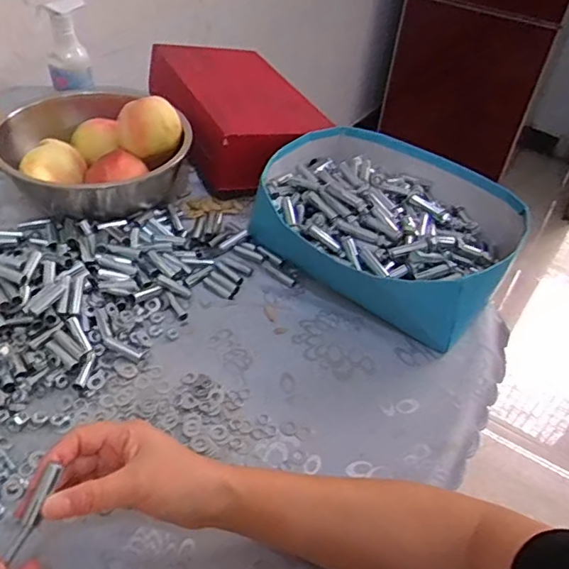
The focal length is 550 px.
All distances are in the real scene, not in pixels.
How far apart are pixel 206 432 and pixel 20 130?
0.441 m

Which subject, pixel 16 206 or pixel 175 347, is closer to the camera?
pixel 175 347

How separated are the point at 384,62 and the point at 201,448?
6.959 ft

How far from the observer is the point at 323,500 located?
1.273ft

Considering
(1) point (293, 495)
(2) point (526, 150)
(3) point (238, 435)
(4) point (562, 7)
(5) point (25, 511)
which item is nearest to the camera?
(5) point (25, 511)

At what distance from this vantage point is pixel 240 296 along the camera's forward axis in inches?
24.42

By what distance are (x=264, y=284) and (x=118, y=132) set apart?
0.279 metres

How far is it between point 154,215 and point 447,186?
380mm

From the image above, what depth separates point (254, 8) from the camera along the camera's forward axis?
1.851m

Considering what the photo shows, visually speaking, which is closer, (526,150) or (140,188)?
(140,188)

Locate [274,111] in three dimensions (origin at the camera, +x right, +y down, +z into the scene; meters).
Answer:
(-0.015, -0.248, 0.787)

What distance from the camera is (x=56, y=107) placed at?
2.251 ft

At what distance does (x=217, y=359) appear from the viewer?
554 mm

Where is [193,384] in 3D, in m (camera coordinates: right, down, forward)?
(-0.088, 0.096, 0.529)

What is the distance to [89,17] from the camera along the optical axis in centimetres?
106.6

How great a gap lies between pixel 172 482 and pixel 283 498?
3.09 inches

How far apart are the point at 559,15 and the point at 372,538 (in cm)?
210.8

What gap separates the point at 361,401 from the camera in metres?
0.535

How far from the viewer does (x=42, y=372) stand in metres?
0.510

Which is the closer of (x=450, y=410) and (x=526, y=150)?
(x=450, y=410)

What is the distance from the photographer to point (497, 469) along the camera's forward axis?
4.354 feet

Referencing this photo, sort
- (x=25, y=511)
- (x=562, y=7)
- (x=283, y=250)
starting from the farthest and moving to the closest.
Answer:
(x=562, y=7)
(x=283, y=250)
(x=25, y=511)

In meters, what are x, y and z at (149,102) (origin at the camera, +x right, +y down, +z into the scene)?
(-0.169, -0.227, 0.684)
